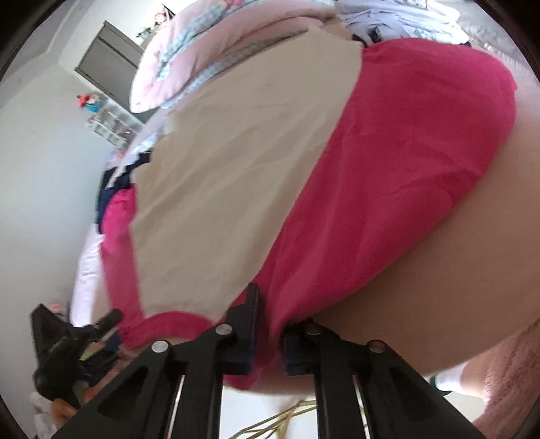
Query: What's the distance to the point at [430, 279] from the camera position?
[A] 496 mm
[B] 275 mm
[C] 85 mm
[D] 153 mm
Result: [C]
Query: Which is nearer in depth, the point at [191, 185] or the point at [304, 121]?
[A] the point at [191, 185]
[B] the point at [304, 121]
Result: [B]
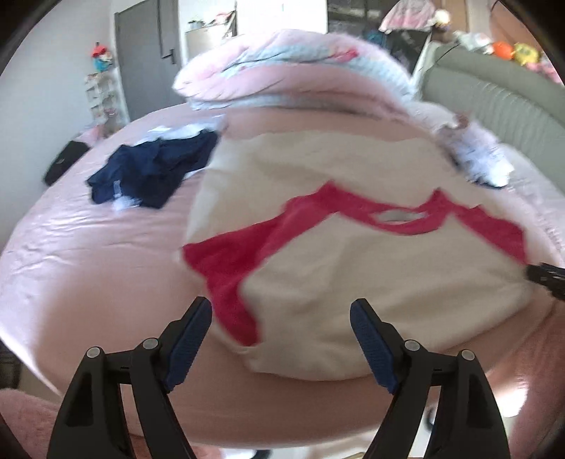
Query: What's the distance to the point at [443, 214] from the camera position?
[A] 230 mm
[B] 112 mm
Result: [A]
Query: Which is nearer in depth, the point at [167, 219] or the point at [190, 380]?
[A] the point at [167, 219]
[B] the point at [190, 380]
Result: [B]
